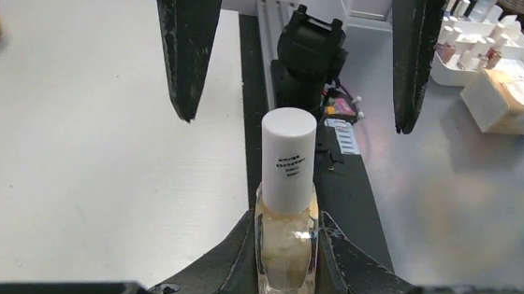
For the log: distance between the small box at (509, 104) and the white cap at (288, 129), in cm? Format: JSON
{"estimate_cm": 59.4}
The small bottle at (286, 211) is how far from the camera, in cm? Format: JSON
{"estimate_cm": 11.5}
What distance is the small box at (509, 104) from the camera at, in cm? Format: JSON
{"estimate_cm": 57.4}
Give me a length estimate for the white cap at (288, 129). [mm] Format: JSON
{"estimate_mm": 33}
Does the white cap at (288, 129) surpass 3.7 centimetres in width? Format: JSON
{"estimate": false}
